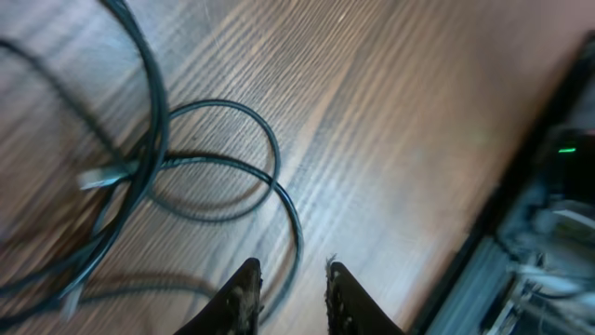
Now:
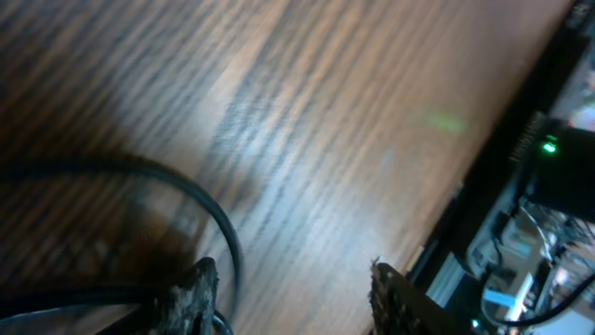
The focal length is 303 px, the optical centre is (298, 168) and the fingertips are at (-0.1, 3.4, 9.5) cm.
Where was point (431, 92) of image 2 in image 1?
[448, 112]
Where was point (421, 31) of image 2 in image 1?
[430, 75]
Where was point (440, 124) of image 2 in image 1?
[462, 135]
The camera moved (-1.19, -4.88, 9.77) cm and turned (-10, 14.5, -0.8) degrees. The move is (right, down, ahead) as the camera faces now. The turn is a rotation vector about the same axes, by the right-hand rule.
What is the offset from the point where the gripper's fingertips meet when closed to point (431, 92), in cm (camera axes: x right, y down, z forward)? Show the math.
In image 1: (448, 112)
Lens distortion: small
Without the rotation = (448, 112) rotated by (10, -14.5, 0.8) degrees = (367, 64)
Parallax in x = 367 - 431 = -64 px
Pixels from centre = 367 - 298 = 69 px
Depth = (focal length * move right - pixels from centre * move ahead) / parallax = (303 * (-1.19) - 69 * 9.77) / (-64) = (-360.57 - 674.13) / (-64) = -1034.7 / (-64) = 16.2 cm
Right of the camera = (x - centre x) * depth / focal length = (431 - 298) * 16.2 / 303 = 7.1 cm
Down from the camera = (y - centre y) * depth / focal length = (92 - 168) * 16.2 / 303 = -4.1 cm
Offset = (right, down, depth) - fingertips = (7.1, -4.1, 16.2) - (-0.1, 3.4, 9.5) = (7.2, -7.5, 6.7) cm
Between the fingers? no
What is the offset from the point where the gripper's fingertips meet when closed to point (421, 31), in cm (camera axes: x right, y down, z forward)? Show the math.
In image 1: (430, 75)
Lens distortion: small
Without the rotation = (430, 75) rotated by (10, -14.5, 0.8) degrees = (353, 24)
Parallax in x = 353 - 421 = -68 px
Pixels from centre = 353 - 298 = 55 px
Depth = (focal length * move right - pixels from centre * move ahead) / parallax = (303 * (-1.19) - 55 * 9.77) / (-68) = (-360.57 - 537.35) / (-68) = -897.92 / (-68) = 13.2 cm
Right of the camera = (x - centre x) * depth / focal length = (421 - 298) * 13.2 / 303 = 5.4 cm
Down from the camera = (y - centre y) * depth / focal length = (31 - 168) * 13.2 / 303 = -6.0 cm
Offset = (right, down, depth) - fingertips = (5.4, -6.0, 13.2) - (-0.1, 3.4, 9.5) = (5.5, -9.4, 3.7) cm
Between the fingers? no
